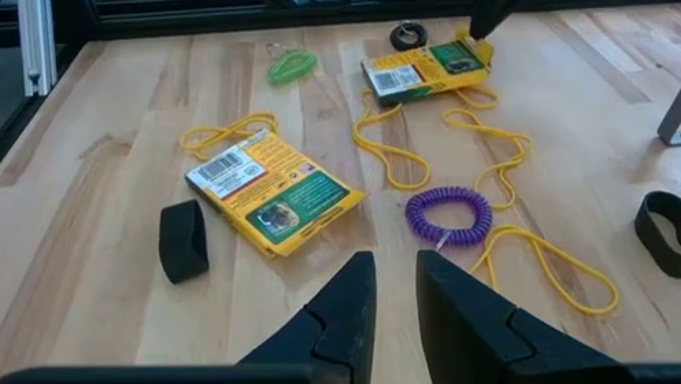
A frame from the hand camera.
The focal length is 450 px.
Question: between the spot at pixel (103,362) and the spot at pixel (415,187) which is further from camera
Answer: the spot at pixel (415,187)

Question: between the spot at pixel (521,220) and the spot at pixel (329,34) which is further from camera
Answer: the spot at pixel (329,34)

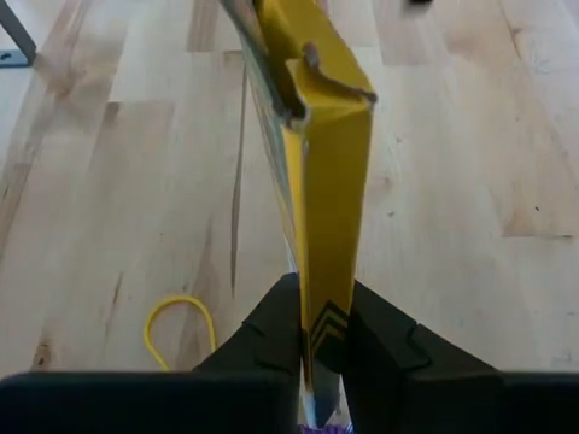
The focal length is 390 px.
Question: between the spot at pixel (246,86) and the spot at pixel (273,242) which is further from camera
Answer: the spot at pixel (246,86)

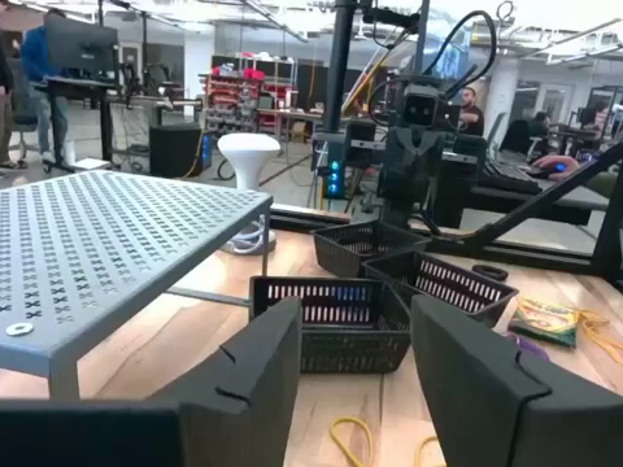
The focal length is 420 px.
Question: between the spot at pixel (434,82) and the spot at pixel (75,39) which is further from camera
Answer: the spot at pixel (75,39)

